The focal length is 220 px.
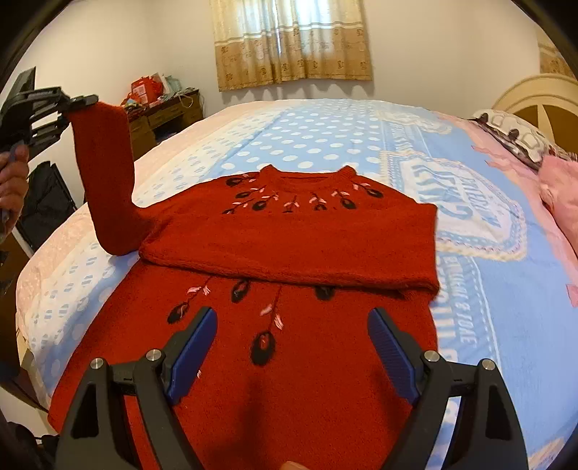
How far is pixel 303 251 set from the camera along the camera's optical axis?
241mm

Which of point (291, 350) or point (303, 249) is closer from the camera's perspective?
point (291, 350)

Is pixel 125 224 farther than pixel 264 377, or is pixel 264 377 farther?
pixel 125 224

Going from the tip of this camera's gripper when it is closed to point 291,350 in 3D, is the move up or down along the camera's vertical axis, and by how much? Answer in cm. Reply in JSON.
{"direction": "down", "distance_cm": 4.1}

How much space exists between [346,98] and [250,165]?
184.7cm

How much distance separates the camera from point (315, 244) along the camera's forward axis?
0.804ft

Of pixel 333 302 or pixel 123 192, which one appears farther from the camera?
pixel 123 192

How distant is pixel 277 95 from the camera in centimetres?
184.4

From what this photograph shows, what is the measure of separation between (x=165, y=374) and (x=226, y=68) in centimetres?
254.1

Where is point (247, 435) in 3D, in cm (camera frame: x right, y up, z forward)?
(-2.9, -12.5, 10.9)

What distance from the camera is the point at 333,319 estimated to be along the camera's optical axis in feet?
0.575

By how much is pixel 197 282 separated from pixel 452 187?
0.447m

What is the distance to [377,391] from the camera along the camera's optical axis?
0.123 meters

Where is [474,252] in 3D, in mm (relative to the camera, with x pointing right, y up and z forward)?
(243, -4, 220)

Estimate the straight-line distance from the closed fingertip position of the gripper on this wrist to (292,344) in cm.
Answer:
5.0

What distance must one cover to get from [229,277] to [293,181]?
0.216 metres

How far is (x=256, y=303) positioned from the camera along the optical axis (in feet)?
0.649

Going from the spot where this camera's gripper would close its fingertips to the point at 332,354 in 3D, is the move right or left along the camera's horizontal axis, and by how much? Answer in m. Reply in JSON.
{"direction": "right", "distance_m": 0.030}

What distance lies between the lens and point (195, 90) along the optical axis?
1.844 meters

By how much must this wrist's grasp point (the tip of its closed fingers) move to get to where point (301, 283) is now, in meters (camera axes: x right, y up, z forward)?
(0.009, 0.004, 0.080)

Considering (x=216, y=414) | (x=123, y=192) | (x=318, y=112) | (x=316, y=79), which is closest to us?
(x=216, y=414)

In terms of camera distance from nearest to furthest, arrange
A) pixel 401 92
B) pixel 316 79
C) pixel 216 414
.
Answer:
pixel 216 414 < pixel 401 92 < pixel 316 79

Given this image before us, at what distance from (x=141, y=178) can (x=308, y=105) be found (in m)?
0.822

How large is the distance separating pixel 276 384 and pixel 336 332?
6.2 centimetres

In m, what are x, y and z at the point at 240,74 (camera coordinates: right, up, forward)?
(-0.505, 1.746, 1.677)

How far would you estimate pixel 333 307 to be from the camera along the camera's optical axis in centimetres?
18.5

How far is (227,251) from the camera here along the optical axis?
0.831ft
